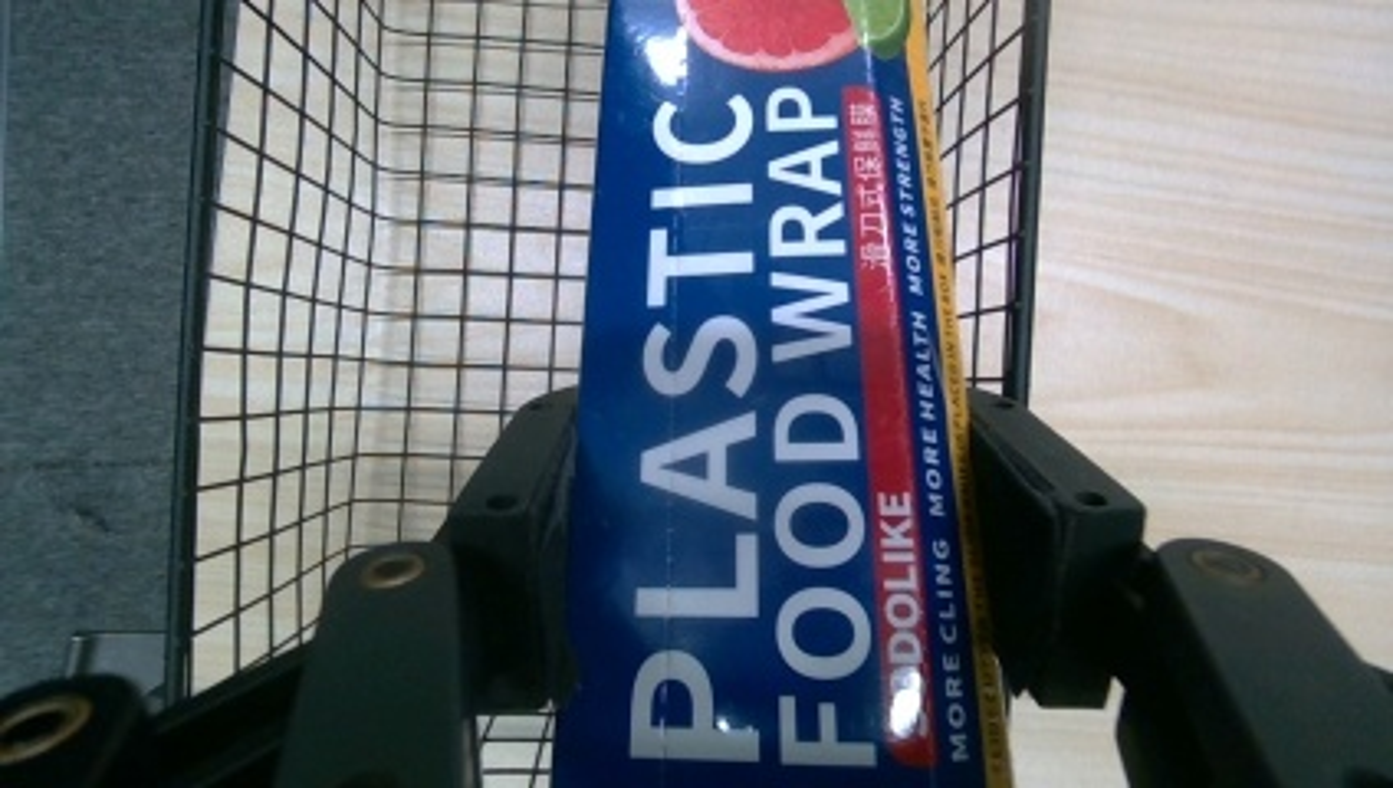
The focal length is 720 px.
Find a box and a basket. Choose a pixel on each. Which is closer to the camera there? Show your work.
Box: at (776, 599), depth: about 7.9 cm
Basket: at (399, 113), depth: about 19.6 cm
Compare the depths: 7.9 < 19.6
Closer to the camera: box
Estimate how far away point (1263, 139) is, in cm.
21.3
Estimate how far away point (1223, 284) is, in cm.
21.4
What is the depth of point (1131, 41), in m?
0.211
